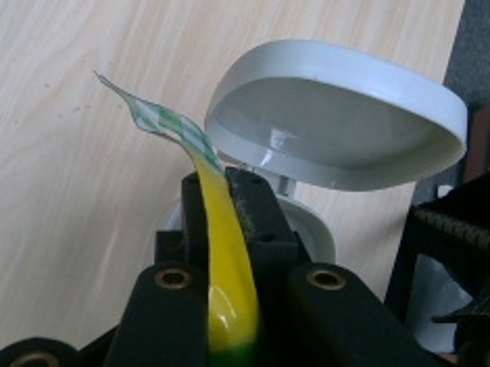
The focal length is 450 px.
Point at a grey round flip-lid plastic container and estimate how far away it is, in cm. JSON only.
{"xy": [338, 126], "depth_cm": 15.2}
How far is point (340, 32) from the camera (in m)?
0.33
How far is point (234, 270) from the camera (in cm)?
8.0
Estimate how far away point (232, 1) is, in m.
0.32
